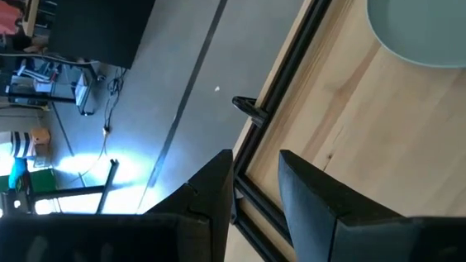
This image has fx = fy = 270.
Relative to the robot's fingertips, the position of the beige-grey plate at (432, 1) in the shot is higher.
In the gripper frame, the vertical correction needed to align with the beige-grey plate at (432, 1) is 7.5 centimetres up.
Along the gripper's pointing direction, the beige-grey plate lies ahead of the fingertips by 23.3 centimetres.
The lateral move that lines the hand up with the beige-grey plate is 21.5 centimetres right.
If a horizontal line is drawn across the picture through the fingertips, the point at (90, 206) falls below it.
